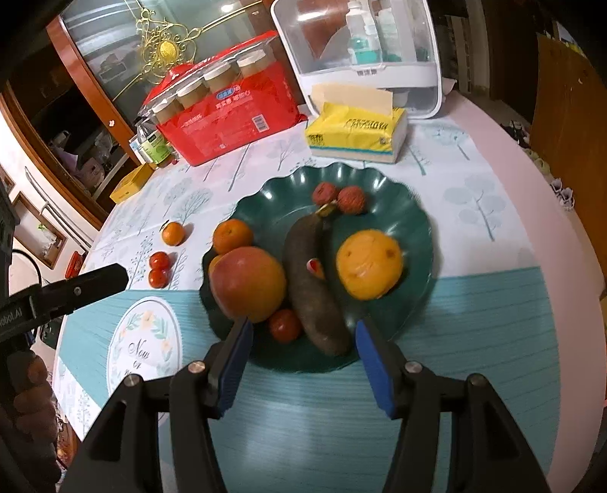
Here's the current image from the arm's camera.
[request] Work out how far the dark green scalloped plate located at (402, 197) is from the camera's viewpoint.
[reply] 21.8 centimeters
[request] Who is nearer to the camera, pixel (157, 240) or the blackened banana located at (309, 276)?
[reply] the blackened banana located at (309, 276)
[request] How much deeper does pixel (326, 247) sit in the image than the red apple located at (248, 283)?
[reply] 6.1 centimeters
[request] Work out how far the mandarin located at (232, 236) is from the camera's viewpoint.
[reply] 24.0 centimeters
[request] Please tell me the depth of the small tomato located at (285, 325) as seen from the camera.
[reply] 17.7 centimeters
[request] distance from camera to pixel (285, 168)?
[reply] 35.6 centimeters
[request] Camera-to-pixel (306, 419) range?
[reply] 15.0 centimeters
